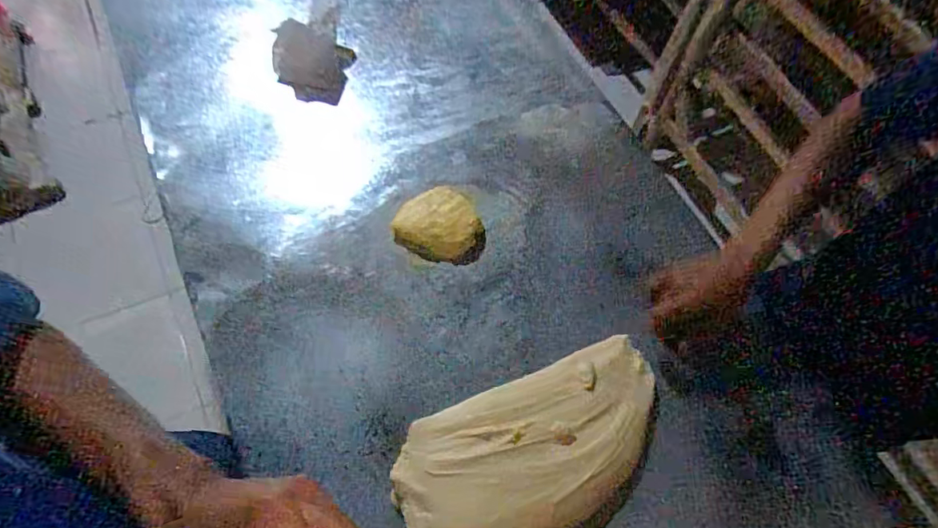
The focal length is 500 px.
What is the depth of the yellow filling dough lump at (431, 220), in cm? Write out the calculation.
Endpoints: (390, 225), (483, 225)
True size ≈ 11.6 cm
Size in pixels = 483 - 390 = 93 px
Distance = focal length · true size / size in pixels = 500 · 11.6 / 93 = 62.4 cm
